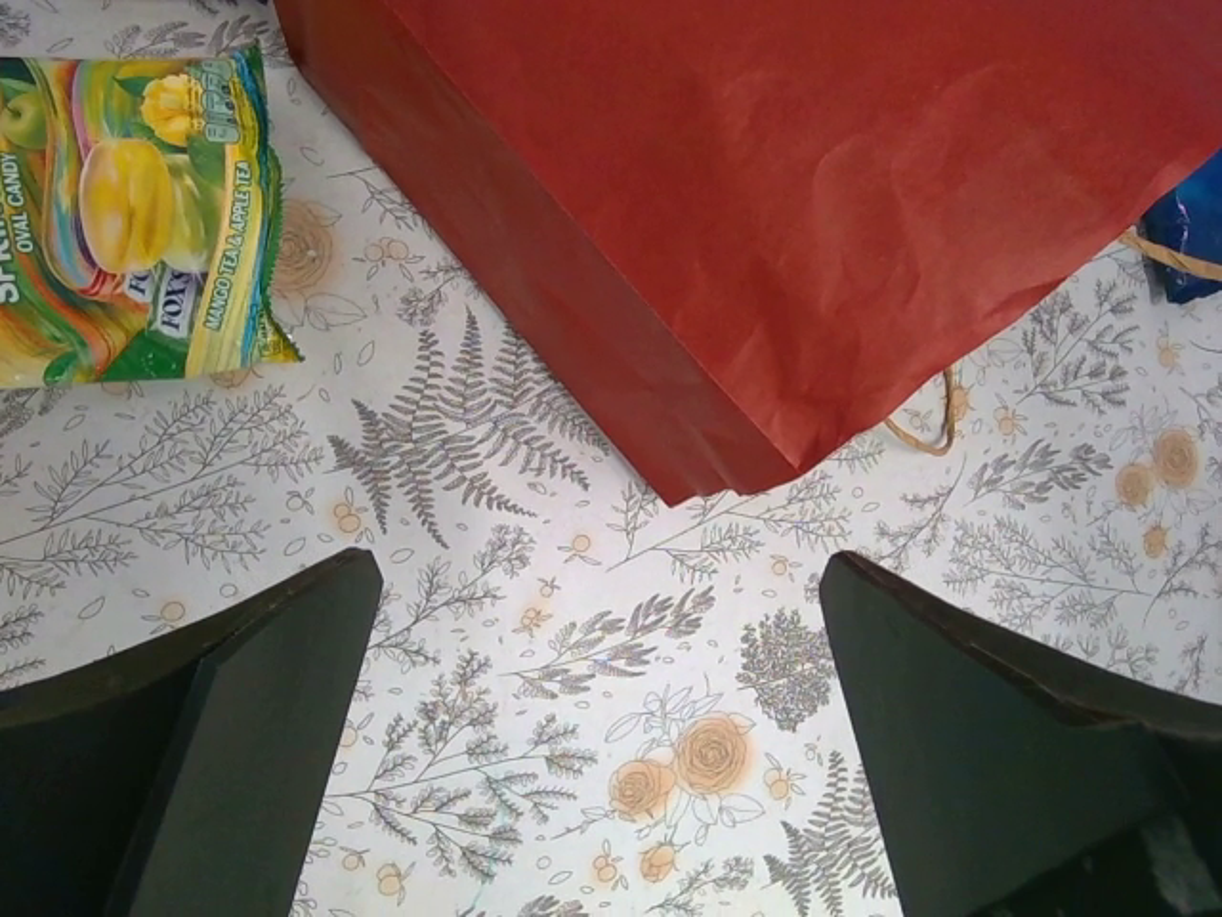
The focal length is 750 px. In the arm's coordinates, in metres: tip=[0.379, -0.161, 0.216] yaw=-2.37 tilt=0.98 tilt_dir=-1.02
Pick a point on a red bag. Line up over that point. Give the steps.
Red bag: pixel (749, 214)
Where the gripper would land: (467, 537)
Error right in the picture: about 0.064 m
Error up in the picture: about 0.101 m
Picture right, in the arm's axes = (cos(yaw), sin(yaw)) = (cos(-2.37), sin(-2.37)) = (-0.717, -0.697)
Picture up, in the arm's axes = (-sin(yaw), cos(yaw)) = (0.697, -0.717)
Move = error right * picture right + error up * picture up = 0.064 * (-0.717, -0.697) + 0.101 * (0.697, -0.717) = (0.025, -0.117) m
New position = tip + move = (0.379, -0.161) + (0.025, -0.117) = (0.404, -0.278) m
Length of the move = sqrt(0.025^2 + (-0.117)^2) = 0.120 m
Lined up before moving (within 0.02 m)? 0.120 >= 0.02, so no
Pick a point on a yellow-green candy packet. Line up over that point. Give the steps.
Yellow-green candy packet: pixel (138, 163)
Where the gripper would land: (467, 537)
Error right in the picture: about -0.131 m
Error up in the picture: about 0.145 m
Picture right, in the arm's axes = (cos(yaw), sin(yaw)) = (cos(-2.37), sin(-2.37)) = (-0.717, -0.697)
Picture up, in the arm's axes = (-sin(yaw), cos(yaw)) = (0.697, -0.717)
Move = error right * picture right + error up * picture up = -0.131 * (-0.717, -0.697) + 0.145 * (0.697, -0.717) = (0.195, -0.013) m
New position = tip + move = (0.379, -0.161) + (0.195, -0.013) = (0.574, -0.174) m
Length of the move = sqrt(0.195^2 + (-0.013)^2) = 0.195 m
Lined up before moving (within 0.02 m)? 0.195 >= 0.02, so no
